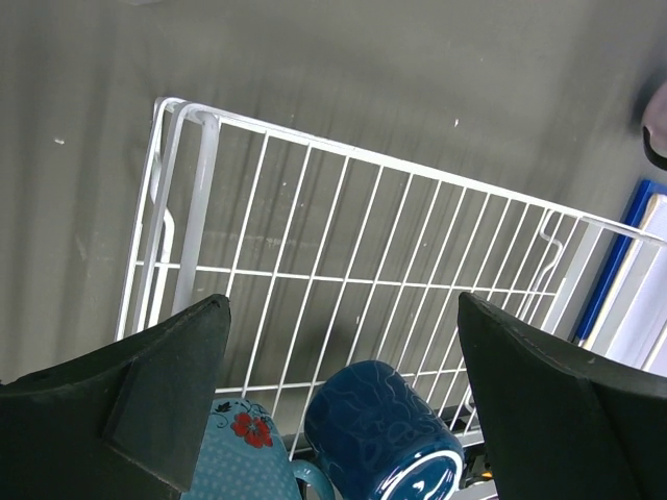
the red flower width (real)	1.0 inches
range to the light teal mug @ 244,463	8.8 inches
